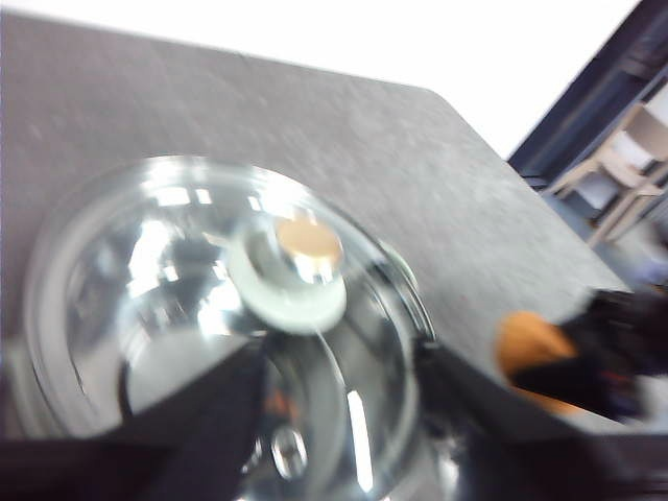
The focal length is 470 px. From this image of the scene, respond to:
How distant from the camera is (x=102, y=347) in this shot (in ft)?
1.010

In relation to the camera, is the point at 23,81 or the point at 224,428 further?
the point at 23,81

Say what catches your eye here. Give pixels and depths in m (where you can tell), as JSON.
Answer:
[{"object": "knob", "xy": [299, 261], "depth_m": 0.239}, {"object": "potato", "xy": [532, 344]}, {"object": "lid", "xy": [208, 292], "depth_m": 0.368}]

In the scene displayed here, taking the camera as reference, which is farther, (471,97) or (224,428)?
(471,97)

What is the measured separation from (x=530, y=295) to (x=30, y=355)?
2.149 feet

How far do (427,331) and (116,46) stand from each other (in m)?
0.570

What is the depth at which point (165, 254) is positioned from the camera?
331 mm

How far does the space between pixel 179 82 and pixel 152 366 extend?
451 mm

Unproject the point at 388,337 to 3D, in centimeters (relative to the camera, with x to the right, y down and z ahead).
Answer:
(3.4, 6.3, 34.7)

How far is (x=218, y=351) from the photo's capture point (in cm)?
36.7

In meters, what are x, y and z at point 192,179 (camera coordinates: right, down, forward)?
(-0.101, -0.049, 0.321)

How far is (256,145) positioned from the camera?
63.7cm

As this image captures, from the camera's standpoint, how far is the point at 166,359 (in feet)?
1.115

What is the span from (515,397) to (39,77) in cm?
60.7

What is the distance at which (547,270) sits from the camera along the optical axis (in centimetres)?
79.0

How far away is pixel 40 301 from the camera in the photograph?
22.4 cm

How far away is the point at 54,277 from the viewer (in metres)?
0.241

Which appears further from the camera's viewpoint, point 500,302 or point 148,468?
point 500,302
